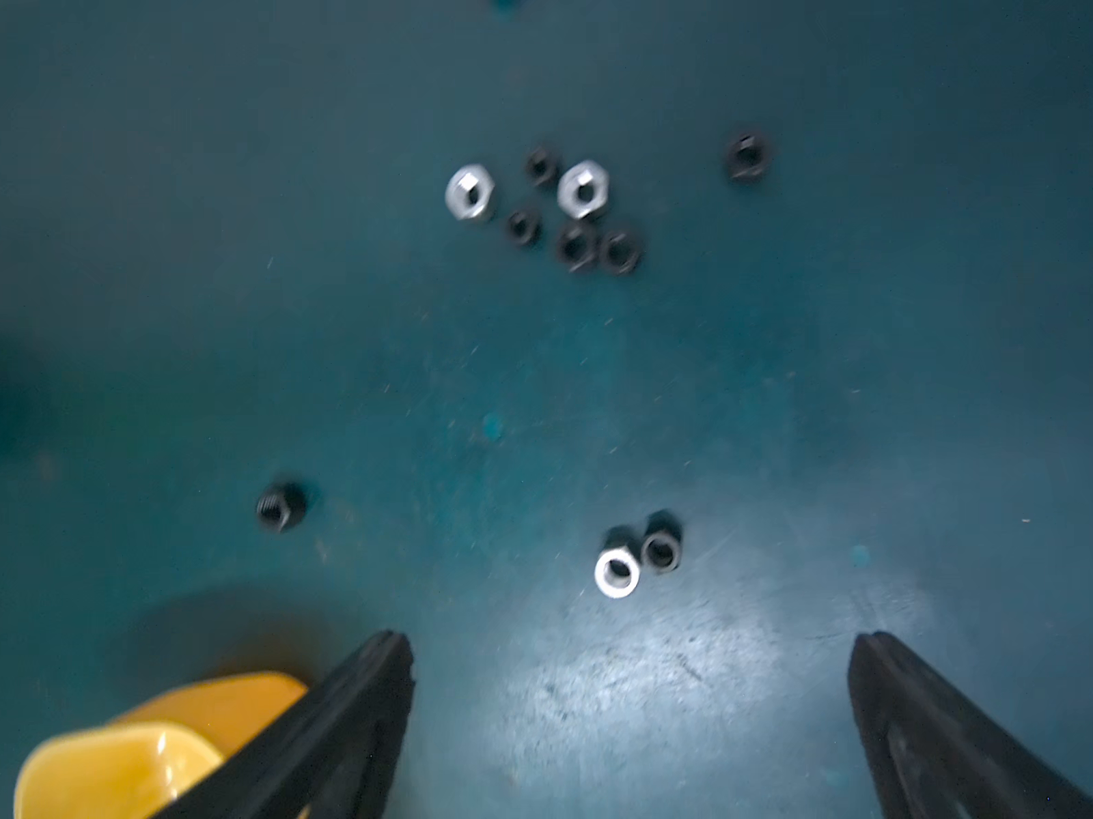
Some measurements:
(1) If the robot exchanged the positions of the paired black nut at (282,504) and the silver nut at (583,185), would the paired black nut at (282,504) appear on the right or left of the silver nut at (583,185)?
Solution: right
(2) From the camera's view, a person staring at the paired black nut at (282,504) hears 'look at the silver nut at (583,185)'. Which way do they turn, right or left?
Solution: right
